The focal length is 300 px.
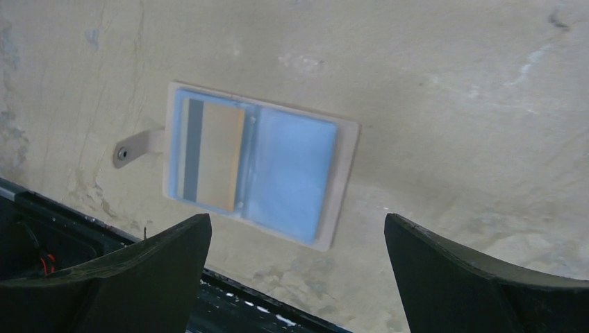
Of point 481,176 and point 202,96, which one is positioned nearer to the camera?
point 481,176

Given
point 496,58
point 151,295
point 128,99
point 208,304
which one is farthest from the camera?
point 208,304

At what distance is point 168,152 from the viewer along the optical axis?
10.52 inches

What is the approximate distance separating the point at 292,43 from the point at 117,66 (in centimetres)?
16.3

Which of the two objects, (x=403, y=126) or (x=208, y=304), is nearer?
(x=403, y=126)

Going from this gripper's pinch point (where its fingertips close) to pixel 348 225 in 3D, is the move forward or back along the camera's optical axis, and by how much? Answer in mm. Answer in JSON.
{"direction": "forward", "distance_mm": 85}

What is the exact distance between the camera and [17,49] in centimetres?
29.3

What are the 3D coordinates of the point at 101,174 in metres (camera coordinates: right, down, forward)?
(-0.199, 0.004, 0.299)

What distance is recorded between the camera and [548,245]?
0.639 feet

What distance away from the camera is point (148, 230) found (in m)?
0.30

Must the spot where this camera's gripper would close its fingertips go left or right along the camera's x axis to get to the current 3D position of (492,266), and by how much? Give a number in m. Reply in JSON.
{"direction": "right", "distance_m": 0.055}

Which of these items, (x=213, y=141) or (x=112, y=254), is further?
(x=213, y=141)

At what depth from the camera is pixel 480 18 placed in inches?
7.00

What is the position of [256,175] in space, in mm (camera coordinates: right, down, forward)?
(-35, 4, 246)

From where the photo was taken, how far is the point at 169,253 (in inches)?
3.93

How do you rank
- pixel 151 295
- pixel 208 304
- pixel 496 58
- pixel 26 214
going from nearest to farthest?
1. pixel 151 295
2. pixel 496 58
3. pixel 208 304
4. pixel 26 214

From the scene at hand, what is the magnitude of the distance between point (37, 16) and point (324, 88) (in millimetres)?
280

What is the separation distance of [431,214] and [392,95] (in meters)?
0.09

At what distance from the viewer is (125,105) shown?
0.884 feet

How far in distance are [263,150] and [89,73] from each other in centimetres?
18.4

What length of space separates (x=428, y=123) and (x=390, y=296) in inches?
5.39

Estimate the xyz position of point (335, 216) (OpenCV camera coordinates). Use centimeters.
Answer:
(2.8, 3.5, 23.4)

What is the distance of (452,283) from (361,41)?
166 millimetres

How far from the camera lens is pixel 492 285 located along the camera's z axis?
0.07 metres

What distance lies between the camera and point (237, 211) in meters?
0.26

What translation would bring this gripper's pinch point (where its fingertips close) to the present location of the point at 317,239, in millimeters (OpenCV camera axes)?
(16, 30, 96)

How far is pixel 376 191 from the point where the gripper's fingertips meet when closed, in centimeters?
9.3
